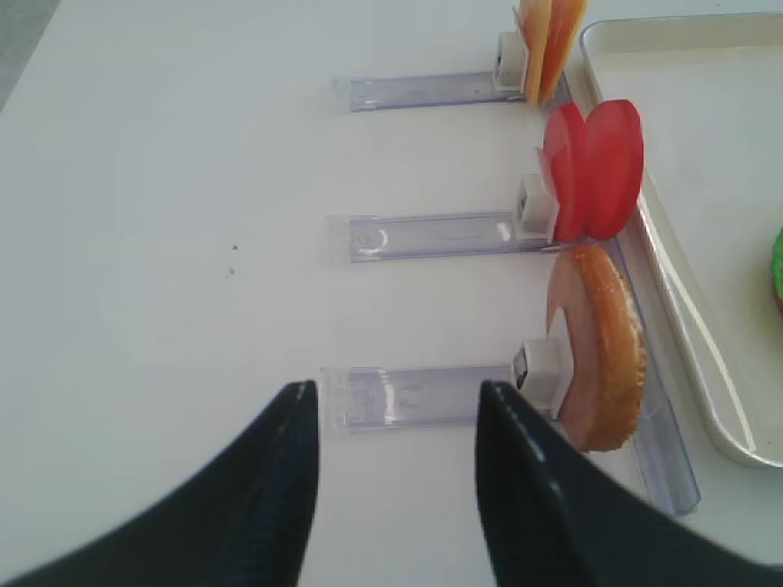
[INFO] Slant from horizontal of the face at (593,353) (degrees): 84
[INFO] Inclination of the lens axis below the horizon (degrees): 57
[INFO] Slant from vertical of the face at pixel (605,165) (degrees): 23
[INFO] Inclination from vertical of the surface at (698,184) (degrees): 88
